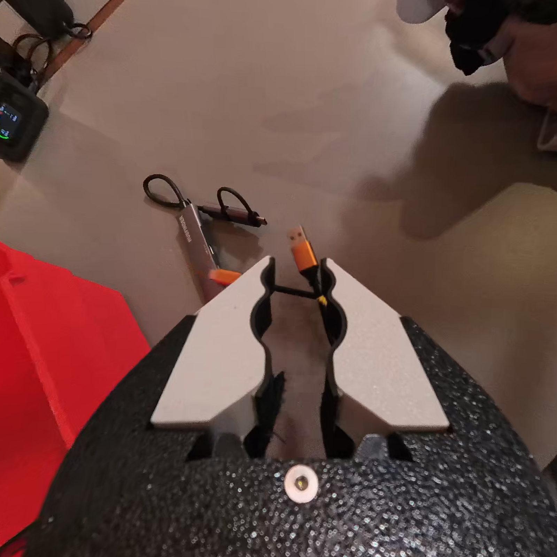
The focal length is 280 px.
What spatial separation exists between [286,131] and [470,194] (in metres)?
0.161

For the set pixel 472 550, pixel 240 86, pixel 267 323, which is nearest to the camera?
pixel 472 550

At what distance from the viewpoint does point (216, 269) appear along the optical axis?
22.7 cm

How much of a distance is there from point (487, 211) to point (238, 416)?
8.74 inches

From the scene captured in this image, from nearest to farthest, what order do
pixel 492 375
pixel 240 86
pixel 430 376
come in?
pixel 430 376 → pixel 492 375 → pixel 240 86

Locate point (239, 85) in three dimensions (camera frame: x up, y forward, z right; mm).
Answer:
(184, 281, -35)

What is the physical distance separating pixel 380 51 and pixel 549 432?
1.039ft

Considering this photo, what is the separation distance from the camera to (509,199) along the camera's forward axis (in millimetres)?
193

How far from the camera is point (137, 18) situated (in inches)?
13.41

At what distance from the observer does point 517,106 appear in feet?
0.677

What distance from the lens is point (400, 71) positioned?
0.240 m

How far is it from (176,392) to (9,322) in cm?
22.2

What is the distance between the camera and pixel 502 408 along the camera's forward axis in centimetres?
16.5

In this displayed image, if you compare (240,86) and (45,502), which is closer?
(45,502)

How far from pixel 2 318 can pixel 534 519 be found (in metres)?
0.290

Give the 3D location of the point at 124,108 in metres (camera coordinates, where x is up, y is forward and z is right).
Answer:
(0.176, 0.314, -0.158)

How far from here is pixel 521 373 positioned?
0.167 m

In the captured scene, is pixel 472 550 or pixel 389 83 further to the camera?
pixel 389 83

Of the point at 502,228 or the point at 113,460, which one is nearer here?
the point at 113,460

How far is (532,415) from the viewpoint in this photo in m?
0.160

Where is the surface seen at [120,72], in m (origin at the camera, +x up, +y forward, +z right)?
(0.221, 0.327, -0.168)

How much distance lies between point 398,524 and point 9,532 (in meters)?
0.342

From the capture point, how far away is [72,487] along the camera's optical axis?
0.054 meters
